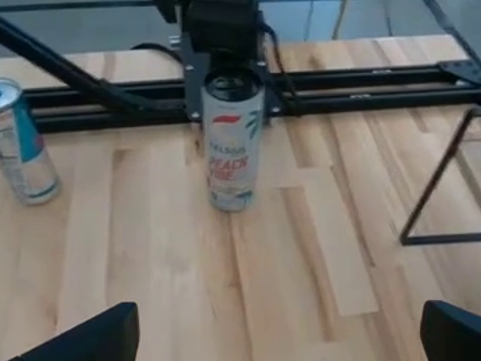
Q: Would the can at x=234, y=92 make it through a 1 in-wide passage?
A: No.
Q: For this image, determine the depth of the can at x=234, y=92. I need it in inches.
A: Looks like 15.3 in.
